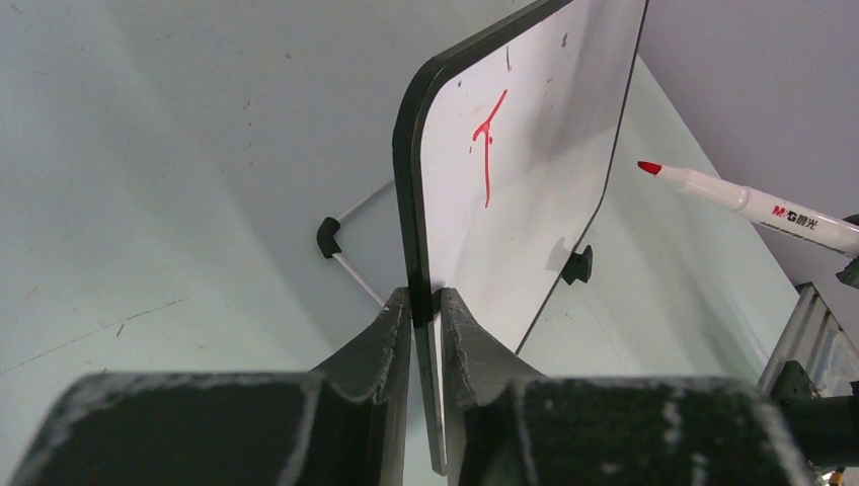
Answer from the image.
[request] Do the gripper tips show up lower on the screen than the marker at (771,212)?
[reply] Yes
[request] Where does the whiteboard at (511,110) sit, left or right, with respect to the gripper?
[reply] Right
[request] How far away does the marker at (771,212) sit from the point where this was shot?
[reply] 13.7 centimetres
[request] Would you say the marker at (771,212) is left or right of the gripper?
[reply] Right
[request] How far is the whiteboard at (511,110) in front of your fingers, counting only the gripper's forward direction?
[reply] 5.0 centimetres
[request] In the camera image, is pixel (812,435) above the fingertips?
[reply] No
